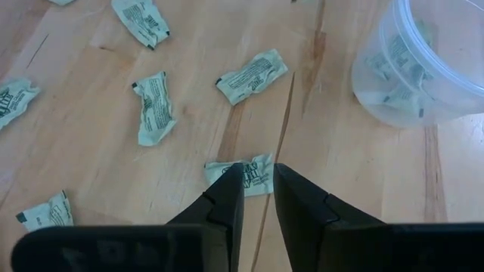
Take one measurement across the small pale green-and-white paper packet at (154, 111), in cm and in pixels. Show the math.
Physical size ≈ 5.3 cm
Edges: (151, 76), (158, 142)
Size in the image = √((158 - 151)² + (142 - 76)²) = 66 px
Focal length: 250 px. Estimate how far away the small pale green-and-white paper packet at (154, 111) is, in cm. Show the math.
Depth = focal length × physical size / size in the image = 250 × 5.3 / 66 = 20.1 cm
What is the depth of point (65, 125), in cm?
18.2
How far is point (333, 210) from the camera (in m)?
0.066
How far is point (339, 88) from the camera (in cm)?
21.1
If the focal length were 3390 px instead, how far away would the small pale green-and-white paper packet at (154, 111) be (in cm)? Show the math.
Depth = focal length × physical size / size in the image = 3390 × 5.3 / 66 = 272.2 cm
